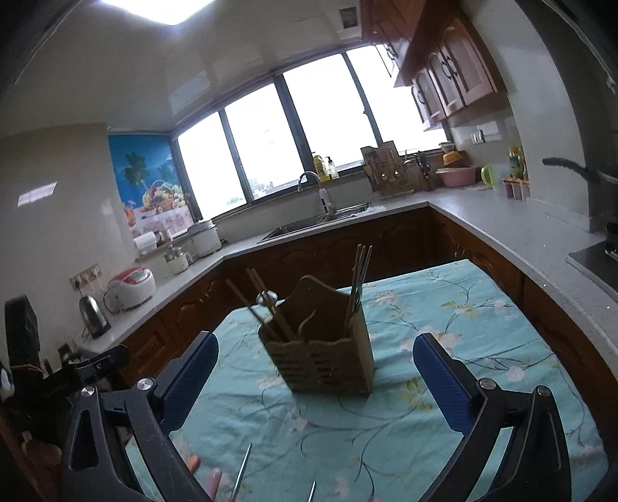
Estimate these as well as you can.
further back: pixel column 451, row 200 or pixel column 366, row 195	pixel column 366, row 195
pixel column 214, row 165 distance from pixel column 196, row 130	0.5 m
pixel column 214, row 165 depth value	2.3 m
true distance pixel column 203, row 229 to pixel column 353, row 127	1.7 m
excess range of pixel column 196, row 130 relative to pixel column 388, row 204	0.6 m
